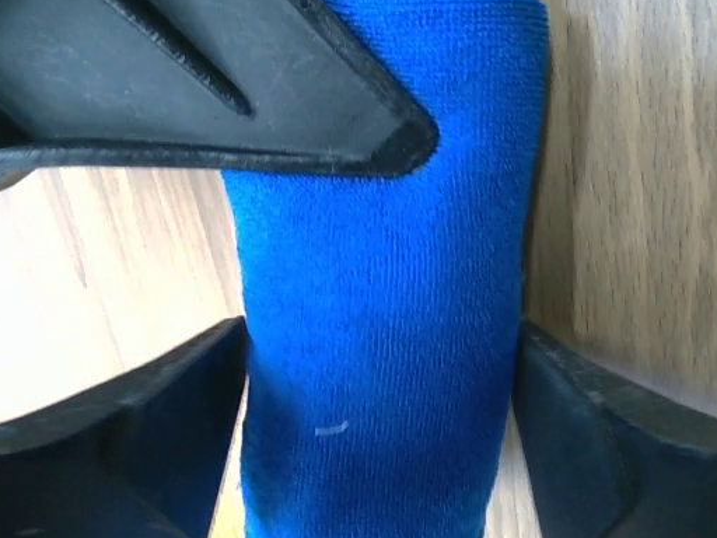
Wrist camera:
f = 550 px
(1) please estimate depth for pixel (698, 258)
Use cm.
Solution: 11.5
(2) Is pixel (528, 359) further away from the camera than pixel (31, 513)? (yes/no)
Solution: Yes.
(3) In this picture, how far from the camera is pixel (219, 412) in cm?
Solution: 12.9
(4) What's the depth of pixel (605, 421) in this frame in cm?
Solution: 7.8
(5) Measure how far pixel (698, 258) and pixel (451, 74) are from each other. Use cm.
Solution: 6.8
